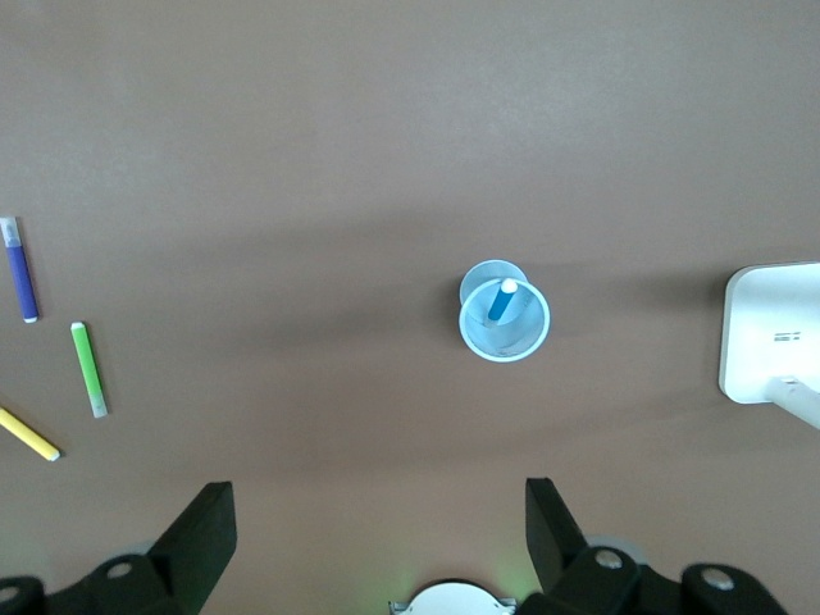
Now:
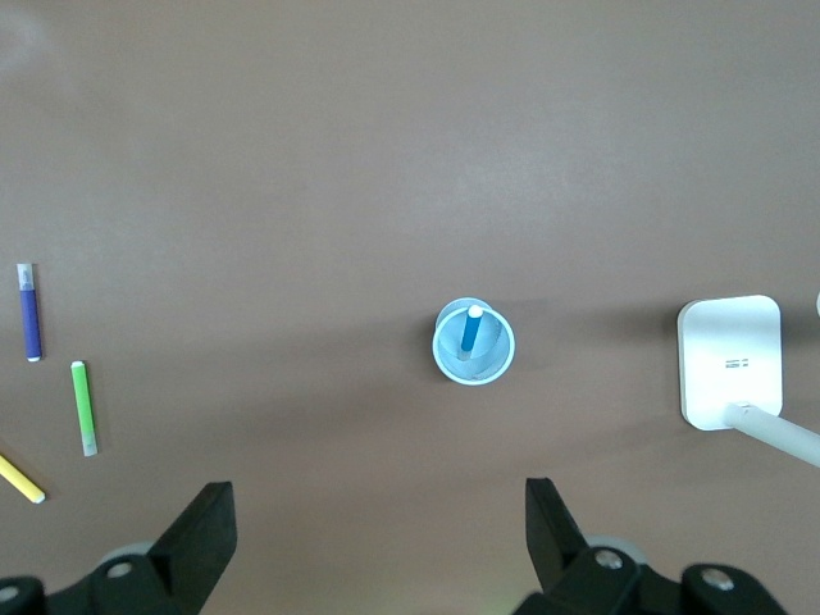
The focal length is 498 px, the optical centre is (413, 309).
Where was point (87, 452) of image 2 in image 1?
[97, 414]
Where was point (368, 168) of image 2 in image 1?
[387, 110]
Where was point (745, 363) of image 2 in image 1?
[796, 336]
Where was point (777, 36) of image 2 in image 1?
out of view
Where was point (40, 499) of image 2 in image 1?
[54, 456]
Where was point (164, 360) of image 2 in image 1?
[168, 322]
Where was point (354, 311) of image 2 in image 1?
[371, 273]
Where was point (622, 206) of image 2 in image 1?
[677, 159]
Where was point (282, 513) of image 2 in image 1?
[299, 474]
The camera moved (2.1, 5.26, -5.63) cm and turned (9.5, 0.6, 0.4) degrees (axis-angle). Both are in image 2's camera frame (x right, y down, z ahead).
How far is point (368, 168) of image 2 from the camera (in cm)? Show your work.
Same point in image 1: (387, 110)
Lens distortion: small
With the camera's turn undone = (387, 110) rotated by (-9.5, -0.6, -0.4) degrees = (382, 201)
Shift in y = 201 - 168 = 33 px
Pixels from centre = 201 - 309 = -108 px
Depth = (focal length * move down - pixels from centre * move ahead) / shift = (498 * 5.26 - (-108) * (-5.63)) / 33 = (2619.48 - 608.04) / 33 = 2011.44 / 33 = 61.0 cm
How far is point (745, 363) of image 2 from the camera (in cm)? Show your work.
Same point in image 1: (796, 336)
Lens distortion: small
With the camera's turn undone = (796, 336) rotated by (-9.5, -0.6, -0.4) degrees = (797, 417)
Shift in y = 417 - 363 = 54 px
Pixels from centre = 417 - 309 = 108 px
Depth = (focal length * move down - pixels from centre * move ahead) / shift = (498 * 5.26 - 108 * (-5.63)) / 54 = (2619.48 - (-608.04)) / 54 = 3227.52 / 54 = 59.8 cm
